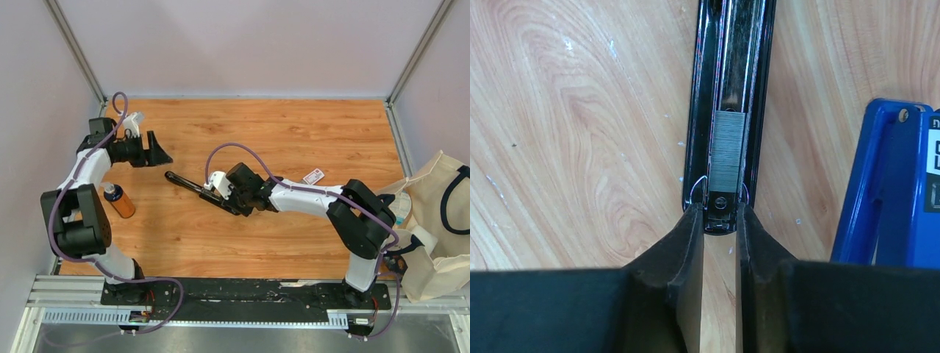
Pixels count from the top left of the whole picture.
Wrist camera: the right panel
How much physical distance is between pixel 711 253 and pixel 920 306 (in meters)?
0.146

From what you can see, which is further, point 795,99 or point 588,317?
point 795,99

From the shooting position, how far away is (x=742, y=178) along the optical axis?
0.448 feet

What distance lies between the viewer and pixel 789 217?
0.556ft

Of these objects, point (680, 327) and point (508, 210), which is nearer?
point (680, 327)

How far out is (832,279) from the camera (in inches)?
1.27

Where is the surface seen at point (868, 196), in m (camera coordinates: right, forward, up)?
(0.083, 0.155, -0.010)

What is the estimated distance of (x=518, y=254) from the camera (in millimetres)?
167

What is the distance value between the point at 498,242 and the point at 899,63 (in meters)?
0.220

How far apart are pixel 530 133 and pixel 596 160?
0.105ft

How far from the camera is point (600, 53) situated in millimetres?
141

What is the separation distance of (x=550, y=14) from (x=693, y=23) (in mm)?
61

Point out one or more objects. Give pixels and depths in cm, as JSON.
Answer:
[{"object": "staple strip", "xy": [729, 147], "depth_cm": 13.1}, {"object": "black stapler", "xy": [731, 66], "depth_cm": 12.2}, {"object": "blue stapler", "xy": [901, 187], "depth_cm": 13.2}]

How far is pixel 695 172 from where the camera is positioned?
14.1cm

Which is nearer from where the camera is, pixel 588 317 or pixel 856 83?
pixel 588 317

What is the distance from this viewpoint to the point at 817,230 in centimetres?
17.2

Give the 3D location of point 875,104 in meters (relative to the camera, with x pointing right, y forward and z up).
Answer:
(0.084, 0.150, 0.035)

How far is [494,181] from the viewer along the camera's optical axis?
15.5 centimetres
